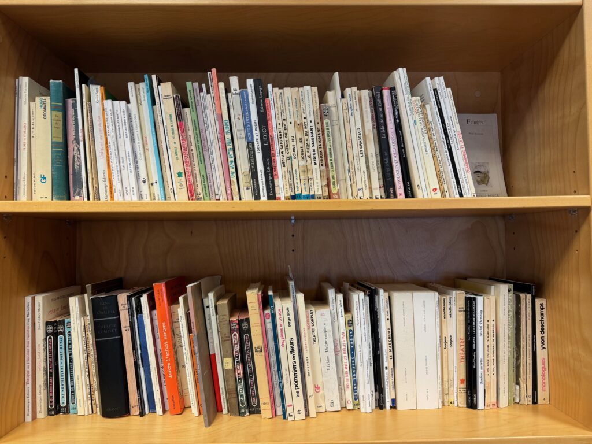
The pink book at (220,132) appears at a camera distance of 79.2 cm.
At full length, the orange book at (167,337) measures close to 20.9 cm.
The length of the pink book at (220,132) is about 20.1 cm.
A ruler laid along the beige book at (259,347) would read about 20.5 cm.
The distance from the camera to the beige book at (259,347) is 79.6 cm.
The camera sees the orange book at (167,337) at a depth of 81.3 cm.
